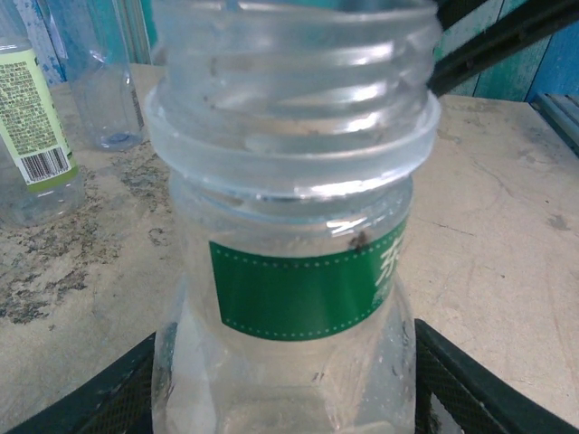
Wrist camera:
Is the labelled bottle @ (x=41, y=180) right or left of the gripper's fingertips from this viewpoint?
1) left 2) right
1)
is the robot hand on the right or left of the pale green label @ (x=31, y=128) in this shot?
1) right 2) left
1)
